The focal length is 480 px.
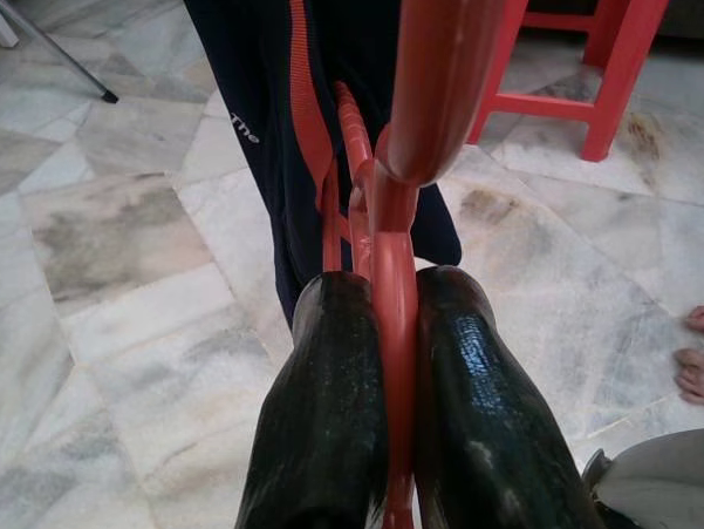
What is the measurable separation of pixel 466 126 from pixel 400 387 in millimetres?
40

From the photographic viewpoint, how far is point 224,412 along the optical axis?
32.83 inches

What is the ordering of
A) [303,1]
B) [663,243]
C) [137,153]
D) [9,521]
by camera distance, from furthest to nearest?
[137,153] > [663,243] > [9,521] > [303,1]

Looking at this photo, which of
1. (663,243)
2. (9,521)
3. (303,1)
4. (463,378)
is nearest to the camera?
(463,378)

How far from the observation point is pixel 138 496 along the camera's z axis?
77.1 centimetres

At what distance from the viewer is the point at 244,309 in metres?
0.933

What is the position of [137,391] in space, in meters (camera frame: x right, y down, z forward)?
(-0.387, 0.229, 0.860)

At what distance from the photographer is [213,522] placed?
2.450 ft

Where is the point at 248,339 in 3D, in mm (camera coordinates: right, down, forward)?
(-194, 142, 901)

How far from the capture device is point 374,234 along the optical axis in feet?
0.288

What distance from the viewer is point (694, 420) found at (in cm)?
78.5

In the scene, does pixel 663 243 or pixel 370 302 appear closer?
pixel 370 302

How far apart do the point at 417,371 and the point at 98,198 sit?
3.932 ft

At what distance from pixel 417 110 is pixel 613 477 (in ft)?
1.273

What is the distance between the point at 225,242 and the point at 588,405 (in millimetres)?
763

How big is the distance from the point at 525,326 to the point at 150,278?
0.752 metres

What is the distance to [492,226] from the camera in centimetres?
101.0

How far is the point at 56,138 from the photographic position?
47.77 inches

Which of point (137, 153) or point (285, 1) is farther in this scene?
point (137, 153)

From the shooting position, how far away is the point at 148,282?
0.976m

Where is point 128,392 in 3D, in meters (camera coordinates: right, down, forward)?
(-0.404, 0.231, 0.860)

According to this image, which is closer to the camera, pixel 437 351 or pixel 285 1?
pixel 437 351

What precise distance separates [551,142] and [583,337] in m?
0.498
